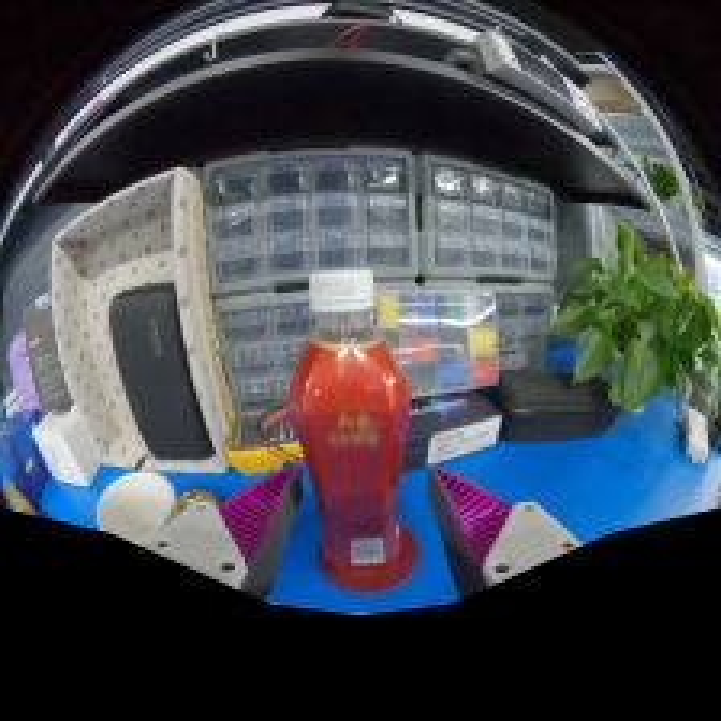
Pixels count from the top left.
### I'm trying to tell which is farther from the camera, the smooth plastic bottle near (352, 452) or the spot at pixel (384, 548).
spot at pixel (384, 548)

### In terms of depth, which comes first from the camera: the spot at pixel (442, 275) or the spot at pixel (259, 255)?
spot at pixel (259, 255)

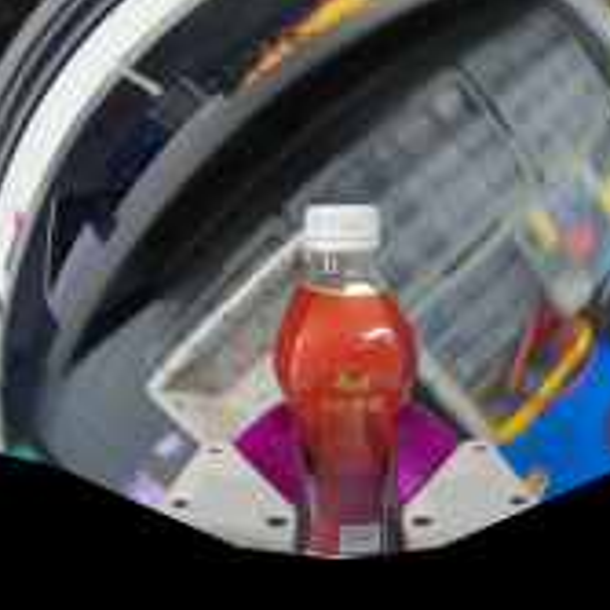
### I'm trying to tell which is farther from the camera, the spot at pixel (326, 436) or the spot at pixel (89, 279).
spot at pixel (89, 279)

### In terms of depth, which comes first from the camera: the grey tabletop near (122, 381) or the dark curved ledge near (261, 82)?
dark curved ledge

